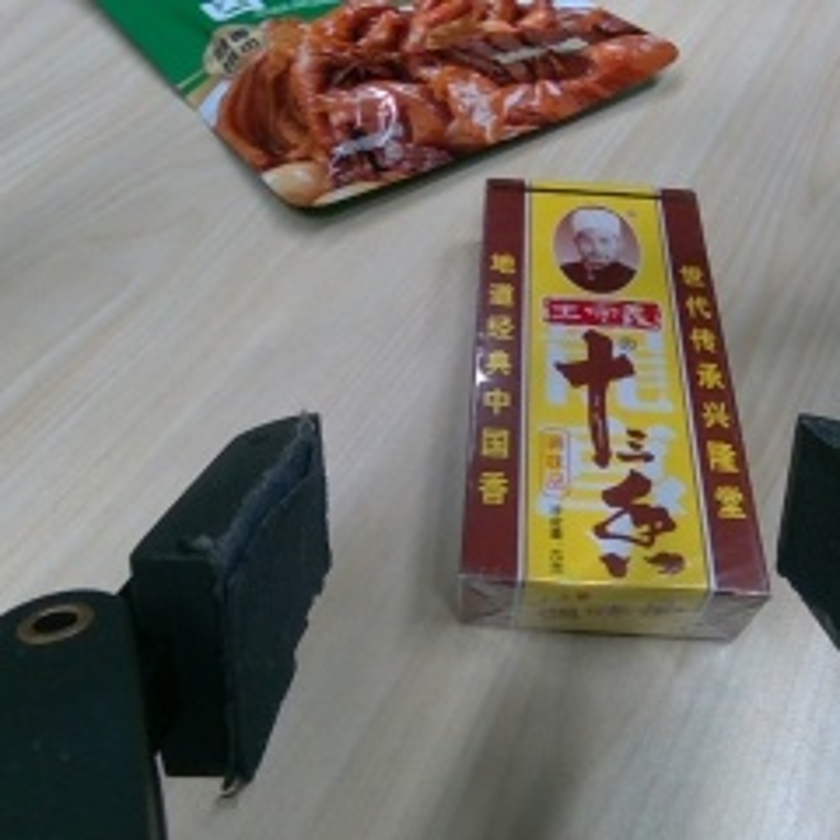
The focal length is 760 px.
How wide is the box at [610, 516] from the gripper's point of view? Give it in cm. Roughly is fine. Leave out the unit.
6
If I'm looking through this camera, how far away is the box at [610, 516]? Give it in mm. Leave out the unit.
149
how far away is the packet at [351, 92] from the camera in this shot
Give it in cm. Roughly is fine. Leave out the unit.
25
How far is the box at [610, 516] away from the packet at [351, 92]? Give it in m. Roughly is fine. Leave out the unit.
0.18
